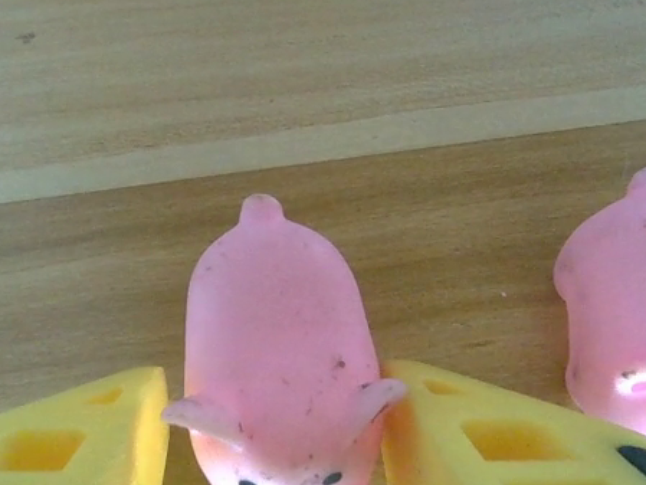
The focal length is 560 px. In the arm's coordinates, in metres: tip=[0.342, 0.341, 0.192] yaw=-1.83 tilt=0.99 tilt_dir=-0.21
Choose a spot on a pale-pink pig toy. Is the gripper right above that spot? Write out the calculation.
Pale-pink pig toy: pixel (285, 400)
Where the gripper would land: (273, 390)
Error right in the image ≈ 0.003 m
Error up in the image ≈ -0.005 m
Image right, in the arm's axes = (cos(yaw), sin(yaw)) = (cos(-1.83), sin(-1.83)) = (-0.256, -0.967)
Image up, in the arm's axes = (-sin(yaw), cos(yaw)) = (0.967, -0.256)
Move = error right × image right + error up × image up = 0.003 × (-0.256, -0.967) + (-0.005) × (0.967, -0.256) = (-0.006, -0.002) m
Target = tip + move = (0.342, 0.341) + (-0.006, -0.002) = (0.336, 0.339) m
Length of the move = √((-0.006)² + (-0.002)²) = 0.006 m
Lined up (within 0.02 m)? 0.006 < 0.02, so yes
